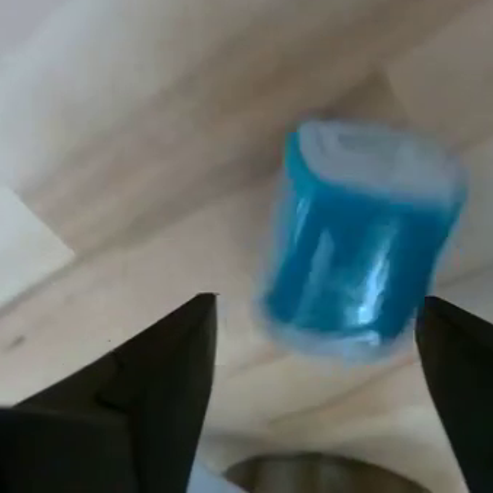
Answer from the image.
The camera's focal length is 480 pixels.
Question: In the wrist view, how should the gripper be shifted to sit in line with the blue block at column 358, row 239? Answer in cm.
Answer: 0.4 cm right, 2.6 cm up

